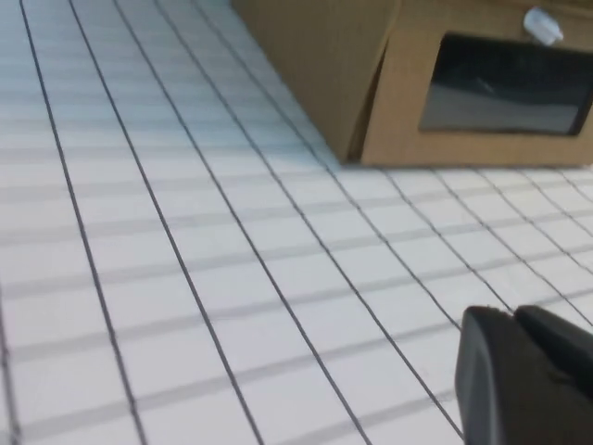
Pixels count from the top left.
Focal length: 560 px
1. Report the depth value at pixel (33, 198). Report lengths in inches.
Roughly 13.2 in from the viewpoint.
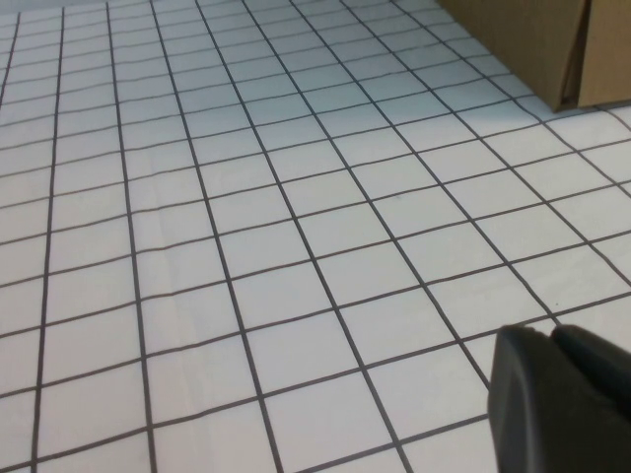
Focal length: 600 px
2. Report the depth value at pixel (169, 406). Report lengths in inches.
Roughly 10.3 in from the viewpoint.
